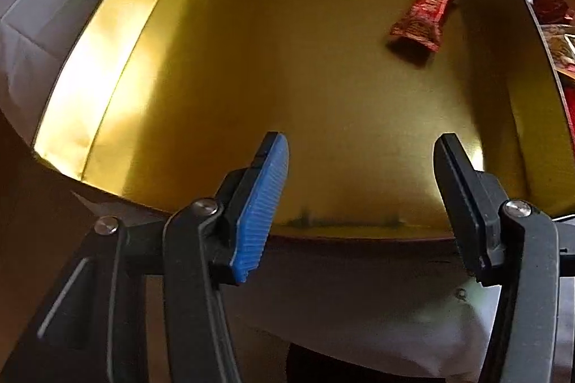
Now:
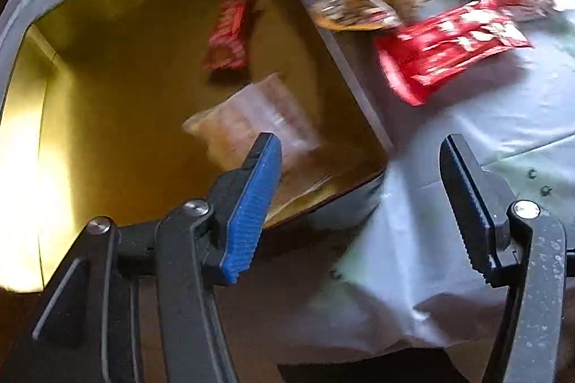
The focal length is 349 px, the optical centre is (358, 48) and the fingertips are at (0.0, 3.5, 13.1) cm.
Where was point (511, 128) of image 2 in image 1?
out of view
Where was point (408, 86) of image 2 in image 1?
out of view
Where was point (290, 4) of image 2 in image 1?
[494, 16]
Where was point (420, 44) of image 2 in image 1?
out of view
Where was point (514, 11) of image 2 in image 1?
out of view
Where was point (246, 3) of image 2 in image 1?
out of view
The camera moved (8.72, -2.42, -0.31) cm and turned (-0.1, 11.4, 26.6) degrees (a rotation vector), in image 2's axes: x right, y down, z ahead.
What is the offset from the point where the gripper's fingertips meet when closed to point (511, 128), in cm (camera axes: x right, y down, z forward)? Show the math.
Match in image 1: out of view, so can't triangulate
Estimated depth ~ 21.0 cm
Right of the camera ~ 10.1 cm
Down from the camera ~ 5.2 cm
Offset = (right, down, depth) - fingertips = (10.1, 5.2, 21.0) - (0.0, 3.5, 13.1) = (10.1, 1.7, 7.9) cm
Between the fingers? no
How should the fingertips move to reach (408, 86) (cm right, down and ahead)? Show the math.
Match in image 1: out of view, so can't triangulate
Estimated depth ~ 22.1 cm
Right of the camera = (x - centre x) * depth / focal length = (408 - 358) * 22.1 / 349 = 3.2 cm
Down from the camera = (y - centre y) * depth / focal length = (86 - 48) * 22.1 / 349 = 2.4 cm
Offset = (right, down, depth) - fingertips = (3.2, 2.4, 22.1) - (0.0, 3.5, 13.1) = (3.2, -1.1, 9.0) cm
Between the fingers? no
